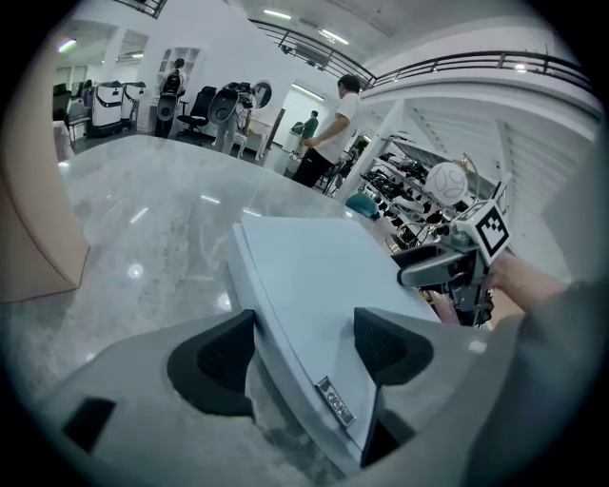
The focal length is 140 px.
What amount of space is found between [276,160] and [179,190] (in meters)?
3.60

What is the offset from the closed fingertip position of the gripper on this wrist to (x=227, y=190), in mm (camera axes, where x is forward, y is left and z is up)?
(150, 160, 150)

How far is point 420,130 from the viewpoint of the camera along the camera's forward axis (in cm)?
219.2

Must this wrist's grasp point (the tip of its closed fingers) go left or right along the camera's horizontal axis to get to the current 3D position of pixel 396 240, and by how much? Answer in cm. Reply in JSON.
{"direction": "right", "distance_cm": 32.7}

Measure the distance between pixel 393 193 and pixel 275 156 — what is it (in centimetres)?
308.0

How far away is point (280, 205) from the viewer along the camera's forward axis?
0.31 metres

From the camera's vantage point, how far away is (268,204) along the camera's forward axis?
0.29 meters

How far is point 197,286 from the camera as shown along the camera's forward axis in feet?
0.41

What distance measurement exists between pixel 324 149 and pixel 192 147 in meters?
1.12

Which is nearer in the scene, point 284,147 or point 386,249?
point 386,249

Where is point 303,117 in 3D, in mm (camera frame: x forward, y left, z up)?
(4129, 40, 4240)

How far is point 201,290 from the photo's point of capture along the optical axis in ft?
0.41

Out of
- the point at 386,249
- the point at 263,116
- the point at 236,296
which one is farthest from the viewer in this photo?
the point at 263,116

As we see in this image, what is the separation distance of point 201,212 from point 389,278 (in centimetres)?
28.6

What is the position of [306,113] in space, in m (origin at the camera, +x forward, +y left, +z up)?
(4.045, -0.092, 4.347)

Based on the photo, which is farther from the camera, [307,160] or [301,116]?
[301,116]

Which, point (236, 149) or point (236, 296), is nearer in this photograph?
point (236, 296)

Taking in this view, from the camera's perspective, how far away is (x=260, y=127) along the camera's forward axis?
2.20 metres

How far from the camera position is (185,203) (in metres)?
0.18

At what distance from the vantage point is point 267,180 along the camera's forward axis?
38.0 cm

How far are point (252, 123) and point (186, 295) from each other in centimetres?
306.6

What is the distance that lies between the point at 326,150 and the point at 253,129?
77.26 inches

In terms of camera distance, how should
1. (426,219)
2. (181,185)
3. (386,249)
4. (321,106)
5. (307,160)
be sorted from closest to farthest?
(181,185) < (386,249) < (307,160) < (426,219) < (321,106)

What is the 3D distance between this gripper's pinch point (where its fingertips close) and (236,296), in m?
0.09

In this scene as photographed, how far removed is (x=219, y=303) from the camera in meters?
0.12

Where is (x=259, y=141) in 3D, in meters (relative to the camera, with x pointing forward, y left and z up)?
(2.417, 0.874, 1.905)
